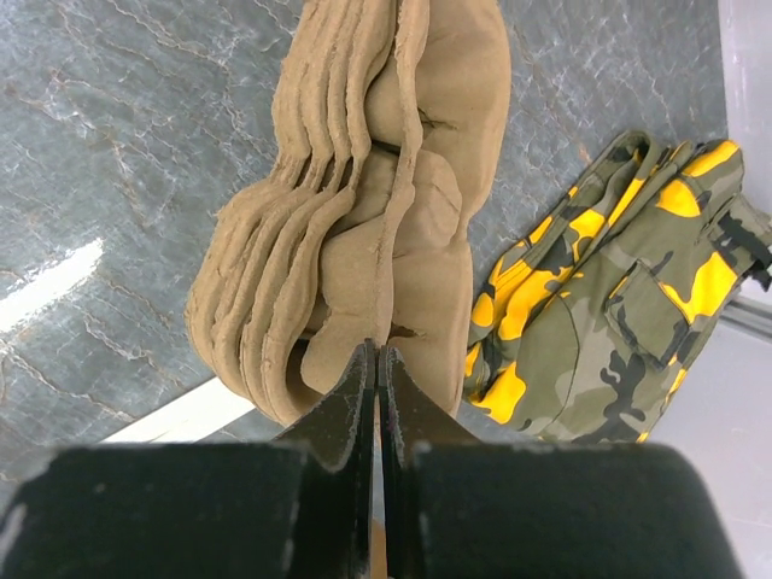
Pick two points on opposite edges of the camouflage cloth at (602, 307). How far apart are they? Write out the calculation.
Physical size ~ 29.0 cm
Edges: (512, 427), (728, 142)
Size in pixels = sqrt((728 - 512)**2 + (427 - 142)**2) = 358 px
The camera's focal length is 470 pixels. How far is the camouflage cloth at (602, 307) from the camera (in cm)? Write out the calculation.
Depth = focal length * physical size / size in pixels = 470 * 29.0 / 358 = 38.1 cm
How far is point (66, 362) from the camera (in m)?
0.277
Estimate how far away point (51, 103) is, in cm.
23.2
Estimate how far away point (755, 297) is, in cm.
55.5
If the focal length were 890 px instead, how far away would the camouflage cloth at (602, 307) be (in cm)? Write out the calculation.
Depth = focal length * physical size / size in pixels = 890 * 29.0 / 358 = 72.1 cm
